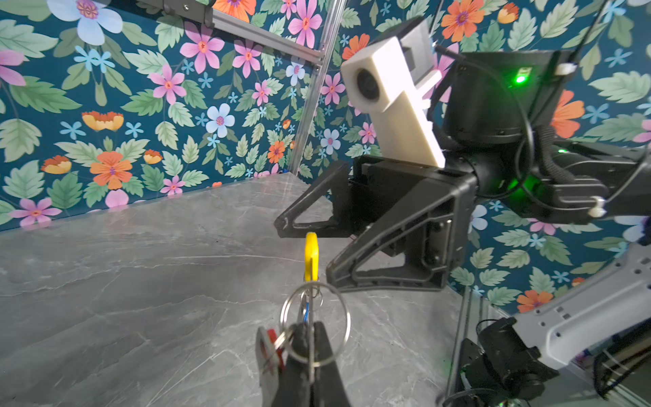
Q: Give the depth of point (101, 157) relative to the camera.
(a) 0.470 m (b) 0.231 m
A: a
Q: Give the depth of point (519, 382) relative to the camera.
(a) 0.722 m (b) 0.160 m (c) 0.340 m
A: c
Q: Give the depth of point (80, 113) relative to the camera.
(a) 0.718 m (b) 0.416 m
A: b
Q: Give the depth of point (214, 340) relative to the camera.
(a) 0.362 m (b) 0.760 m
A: a
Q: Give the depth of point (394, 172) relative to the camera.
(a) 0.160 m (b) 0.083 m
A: a
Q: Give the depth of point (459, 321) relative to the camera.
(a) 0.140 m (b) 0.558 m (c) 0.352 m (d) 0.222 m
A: b
